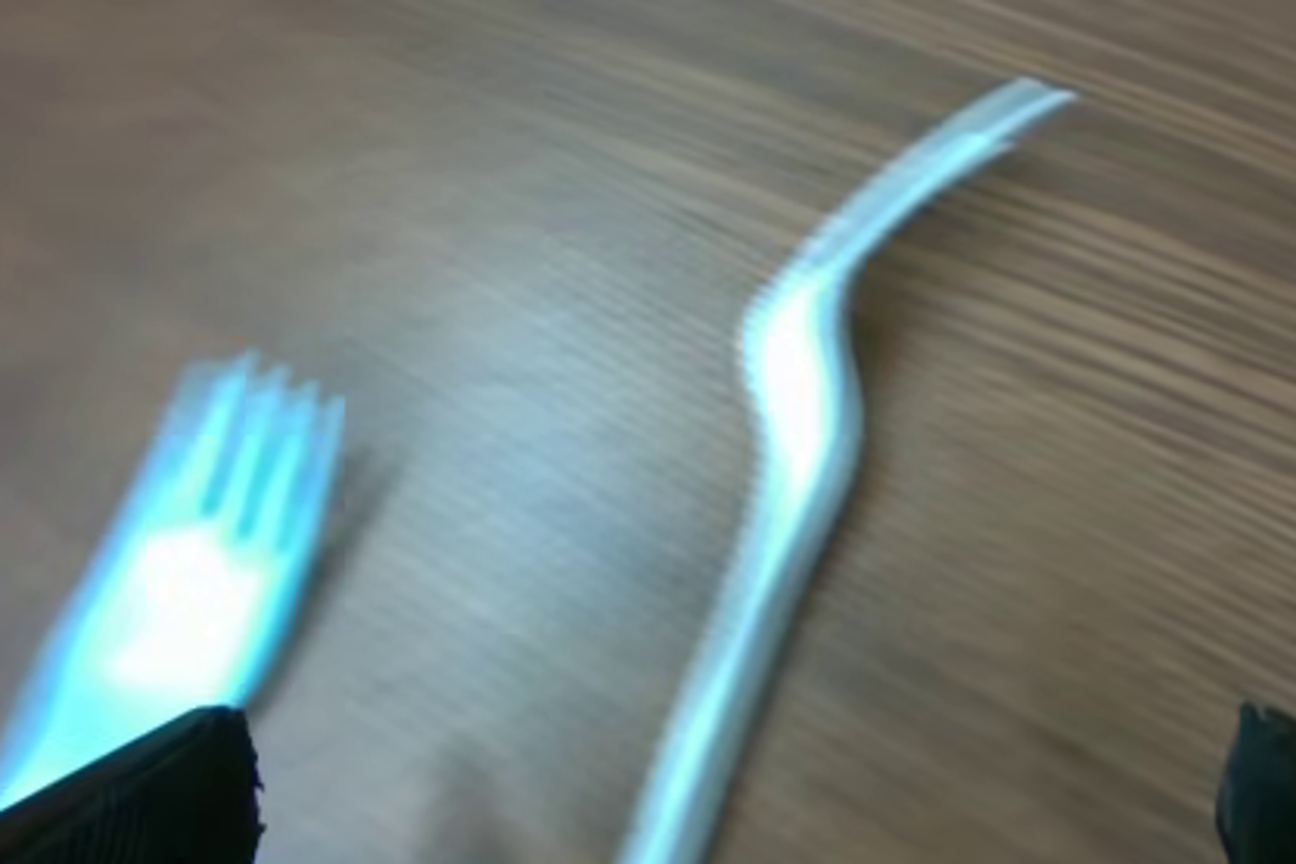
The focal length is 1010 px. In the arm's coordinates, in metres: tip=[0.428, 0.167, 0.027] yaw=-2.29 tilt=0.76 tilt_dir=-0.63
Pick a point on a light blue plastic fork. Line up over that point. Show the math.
Light blue plastic fork: at (178, 610)
Spot straight below the gripper: (759, 744)
Gap right in the picture: about -0.081 m
Gap up in the picture: about 0.017 m
Picture right, in the arm's axes = (cos(yaw), sin(yaw)) = (cos(-2.29), sin(-2.29)) = (-0.659, -0.752)
Picture up, in the arm's axes = (-sin(yaw), cos(yaw)) = (0.752, -0.659)
Move = gap right * picture right + gap up * picture up = -0.081 * (-0.659, -0.752) + 0.017 * (0.752, -0.659) = (0.066, 0.050) m
Target = tip + move = (0.428, 0.167) + (0.066, 0.050) = (0.494, 0.217) m
Distance to move = sqrt(0.066^2 + 0.050^2) = 0.083 m
Lined up before the move (within 0.02 m)? 0.083 >= 0.02, so no
